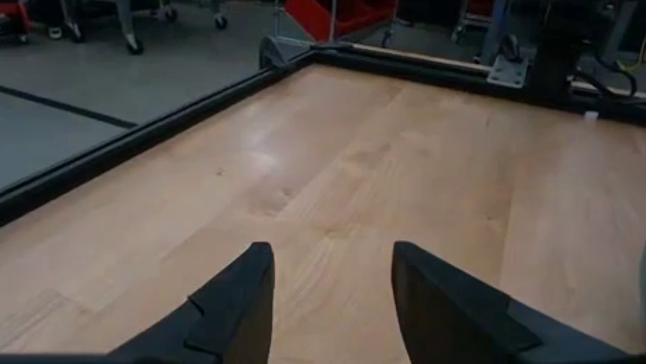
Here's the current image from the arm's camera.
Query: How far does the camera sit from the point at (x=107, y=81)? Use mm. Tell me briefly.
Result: Maybe 2706 mm.
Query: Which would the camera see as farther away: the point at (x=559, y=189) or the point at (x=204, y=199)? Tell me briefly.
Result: The point at (x=559, y=189), it's more distant.
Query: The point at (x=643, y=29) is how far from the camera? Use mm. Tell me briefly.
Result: Somewhere near 3851 mm.
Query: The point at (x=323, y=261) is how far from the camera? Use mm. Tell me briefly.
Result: 323 mm or so.
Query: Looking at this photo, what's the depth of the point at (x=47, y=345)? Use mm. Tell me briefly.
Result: 238 mm from the camera.
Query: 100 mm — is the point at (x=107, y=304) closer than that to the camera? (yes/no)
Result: No
